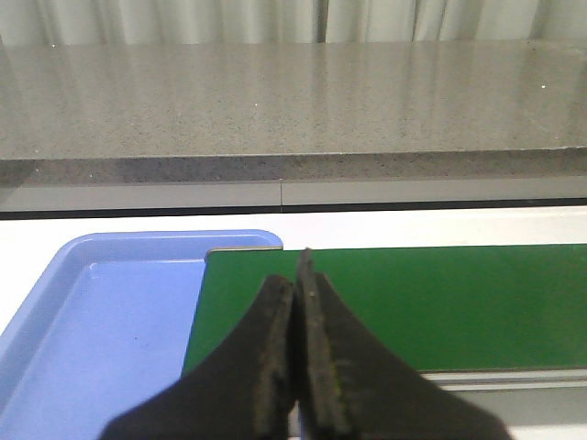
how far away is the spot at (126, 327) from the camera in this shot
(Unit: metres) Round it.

0.46 m.

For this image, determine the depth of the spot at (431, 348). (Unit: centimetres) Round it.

35 cm.

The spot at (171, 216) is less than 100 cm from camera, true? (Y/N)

Y.

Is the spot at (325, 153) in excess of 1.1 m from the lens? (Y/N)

N.

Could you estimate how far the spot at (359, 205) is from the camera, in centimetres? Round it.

65 cm.

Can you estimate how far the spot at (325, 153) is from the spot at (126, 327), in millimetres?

316 mm.

